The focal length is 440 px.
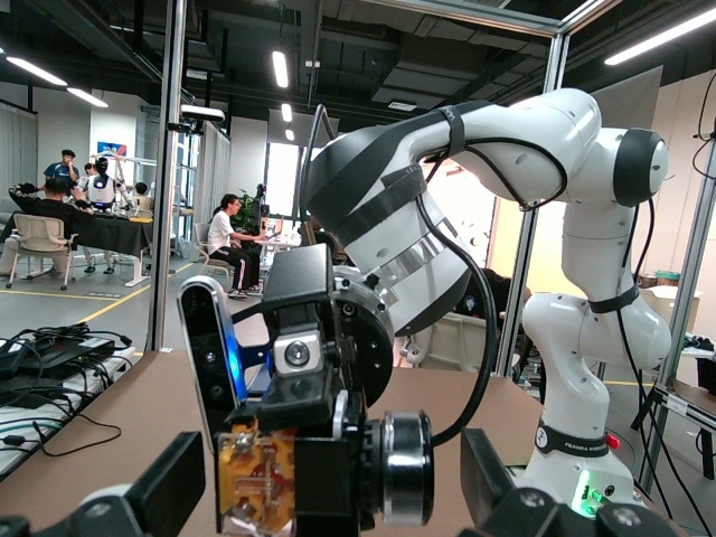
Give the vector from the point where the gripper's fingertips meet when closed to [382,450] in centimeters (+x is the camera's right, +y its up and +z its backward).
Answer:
(1.8, -0.7, -0.5)

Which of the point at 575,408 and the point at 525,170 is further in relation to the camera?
the point at 575,408

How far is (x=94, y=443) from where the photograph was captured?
0.837 meters

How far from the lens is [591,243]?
0.685 m

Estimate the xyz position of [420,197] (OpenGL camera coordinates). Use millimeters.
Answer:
(53, 69, -394)

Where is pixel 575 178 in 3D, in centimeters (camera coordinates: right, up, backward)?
(28.3, 12.5, -56.9)

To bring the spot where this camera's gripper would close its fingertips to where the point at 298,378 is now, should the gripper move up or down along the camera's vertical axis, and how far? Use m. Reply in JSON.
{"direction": "up", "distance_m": 0.022}

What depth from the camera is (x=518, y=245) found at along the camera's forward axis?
59.18 inches

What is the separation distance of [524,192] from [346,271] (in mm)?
313

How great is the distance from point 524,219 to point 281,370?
1452 mm

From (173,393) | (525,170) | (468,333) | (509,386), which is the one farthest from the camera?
(468,333)

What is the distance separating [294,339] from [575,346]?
0.759 metres

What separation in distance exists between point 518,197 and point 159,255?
43.34 inches

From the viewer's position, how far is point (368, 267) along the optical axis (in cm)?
39.7

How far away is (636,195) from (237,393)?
57.0 centimetres

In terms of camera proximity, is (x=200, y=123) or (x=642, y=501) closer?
(x=642, y=501)

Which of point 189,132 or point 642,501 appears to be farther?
point 189,132

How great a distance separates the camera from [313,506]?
15.2cm

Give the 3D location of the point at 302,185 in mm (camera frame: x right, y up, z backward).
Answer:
(-56, 84, -413)

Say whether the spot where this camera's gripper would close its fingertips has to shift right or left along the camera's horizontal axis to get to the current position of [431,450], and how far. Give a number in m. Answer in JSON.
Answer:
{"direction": "right", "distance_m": 0.038}

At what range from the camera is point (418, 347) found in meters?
2.182

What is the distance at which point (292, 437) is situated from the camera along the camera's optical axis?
0.511 feet

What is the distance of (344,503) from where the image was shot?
152 mm

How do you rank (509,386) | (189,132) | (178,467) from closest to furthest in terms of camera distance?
(178,467) → (189,132) → (509,386)

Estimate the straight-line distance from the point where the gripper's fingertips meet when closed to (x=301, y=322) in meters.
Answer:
0.049

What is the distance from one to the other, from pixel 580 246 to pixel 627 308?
0.130m

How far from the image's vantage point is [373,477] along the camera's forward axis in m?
0.165
